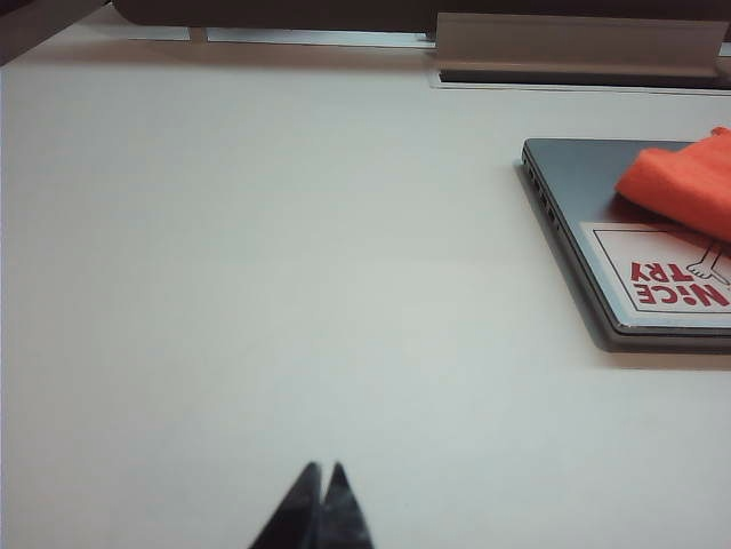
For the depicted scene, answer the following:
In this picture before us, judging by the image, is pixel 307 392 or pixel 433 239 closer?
pixel 307 392

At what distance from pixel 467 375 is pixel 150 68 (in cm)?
55.7

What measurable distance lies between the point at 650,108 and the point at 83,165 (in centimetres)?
56.2

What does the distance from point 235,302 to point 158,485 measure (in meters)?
0.113

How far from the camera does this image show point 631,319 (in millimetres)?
271

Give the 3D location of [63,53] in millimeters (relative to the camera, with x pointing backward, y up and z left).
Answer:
(-654, 280, 393)

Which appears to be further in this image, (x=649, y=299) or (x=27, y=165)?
(x=27, y=165)

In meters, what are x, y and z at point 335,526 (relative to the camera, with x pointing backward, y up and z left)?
(-0.081, -0.039, 0.006)

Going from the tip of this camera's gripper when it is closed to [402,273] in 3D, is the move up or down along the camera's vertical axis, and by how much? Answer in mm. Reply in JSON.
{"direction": "up", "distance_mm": 39}

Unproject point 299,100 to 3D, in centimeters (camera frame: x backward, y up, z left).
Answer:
(-55.4, 18.7, 8.0)

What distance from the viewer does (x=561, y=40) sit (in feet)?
2.178

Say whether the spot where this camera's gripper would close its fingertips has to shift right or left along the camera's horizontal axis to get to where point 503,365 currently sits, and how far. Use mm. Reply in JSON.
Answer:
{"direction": "right", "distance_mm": 76}

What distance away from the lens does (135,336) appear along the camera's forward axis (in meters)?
0.279

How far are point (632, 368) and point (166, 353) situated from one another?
0.794 ft

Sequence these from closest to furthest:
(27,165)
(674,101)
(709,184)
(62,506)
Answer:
(62,506) < (709,184) < (27,165) < (674,101)

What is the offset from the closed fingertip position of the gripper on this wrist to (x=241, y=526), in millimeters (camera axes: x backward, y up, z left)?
(-108, -59, 43)

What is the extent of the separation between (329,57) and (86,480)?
0.585 metres

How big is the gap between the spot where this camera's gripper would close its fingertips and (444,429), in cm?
15.3

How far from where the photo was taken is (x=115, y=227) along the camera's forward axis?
360mm

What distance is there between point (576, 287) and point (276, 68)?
474 millimetres

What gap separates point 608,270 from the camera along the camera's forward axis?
303 mm

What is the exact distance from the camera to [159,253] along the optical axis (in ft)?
1.105

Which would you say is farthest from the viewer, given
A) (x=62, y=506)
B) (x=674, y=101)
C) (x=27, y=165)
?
(x=674, y=101)

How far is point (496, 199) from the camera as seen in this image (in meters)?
0.404

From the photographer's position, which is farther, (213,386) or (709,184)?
(709,184)

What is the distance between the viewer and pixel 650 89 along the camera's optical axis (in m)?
0.609

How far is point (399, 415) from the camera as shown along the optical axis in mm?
244
